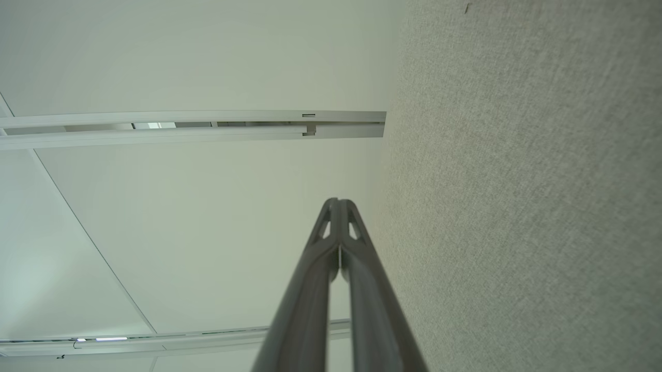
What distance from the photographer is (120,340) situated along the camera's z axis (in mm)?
727

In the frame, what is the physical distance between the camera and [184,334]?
74.4 cm
